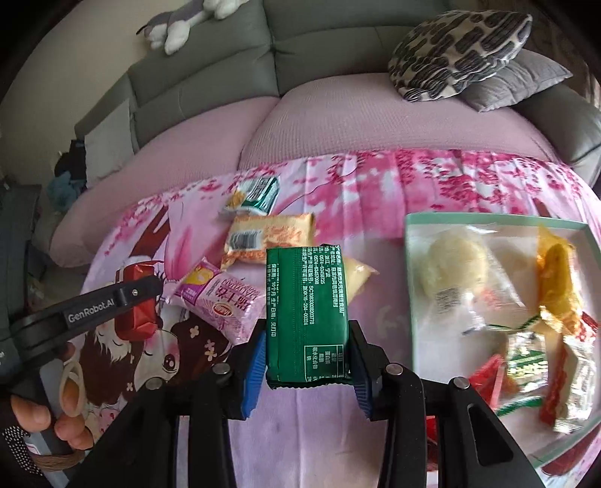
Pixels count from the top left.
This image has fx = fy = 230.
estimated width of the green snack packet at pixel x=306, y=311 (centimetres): 4
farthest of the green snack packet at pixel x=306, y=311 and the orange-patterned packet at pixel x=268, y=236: orange-patterned packet
